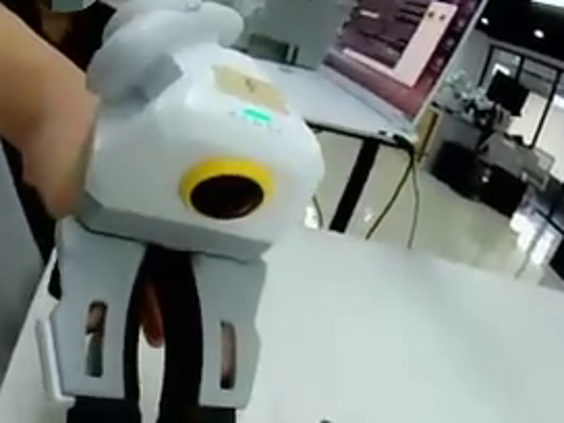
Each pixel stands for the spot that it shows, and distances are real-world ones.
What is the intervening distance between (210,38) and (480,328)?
52.5 cm

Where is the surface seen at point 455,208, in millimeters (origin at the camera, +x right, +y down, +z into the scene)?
(1761, -84, 4216)

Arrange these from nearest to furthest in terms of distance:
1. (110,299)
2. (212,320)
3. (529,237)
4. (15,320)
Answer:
1. (110,299)
2. (212,320)
3. (15,320)
4. (529,237)

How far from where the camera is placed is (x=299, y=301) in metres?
0.430

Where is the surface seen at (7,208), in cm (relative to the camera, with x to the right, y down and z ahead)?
(-21.4, -0.8, 30.0)

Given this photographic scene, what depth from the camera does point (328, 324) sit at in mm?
411

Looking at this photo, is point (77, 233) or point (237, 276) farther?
point (237, 276)

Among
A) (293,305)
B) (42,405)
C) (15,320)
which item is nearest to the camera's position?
(42,405)

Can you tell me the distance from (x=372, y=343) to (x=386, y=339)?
0.96 inches

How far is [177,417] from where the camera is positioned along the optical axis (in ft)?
0.468

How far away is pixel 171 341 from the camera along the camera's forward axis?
0.543 feet

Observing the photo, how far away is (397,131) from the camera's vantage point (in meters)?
0.584

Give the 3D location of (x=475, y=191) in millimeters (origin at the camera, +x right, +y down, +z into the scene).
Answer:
(2288, -295, 4807)

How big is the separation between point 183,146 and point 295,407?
0.247 m

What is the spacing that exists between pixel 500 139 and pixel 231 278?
17.352 ft

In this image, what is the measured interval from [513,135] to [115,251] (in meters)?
5.421

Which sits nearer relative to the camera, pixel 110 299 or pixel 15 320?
pixel 110 299

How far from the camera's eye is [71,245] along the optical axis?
0.447 ft

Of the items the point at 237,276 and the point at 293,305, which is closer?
the point at 237,276

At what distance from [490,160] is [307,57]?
248.5 centimetres

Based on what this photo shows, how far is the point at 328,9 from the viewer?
17.129 feet

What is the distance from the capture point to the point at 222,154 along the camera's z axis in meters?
0.120

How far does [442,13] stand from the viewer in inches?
22.99
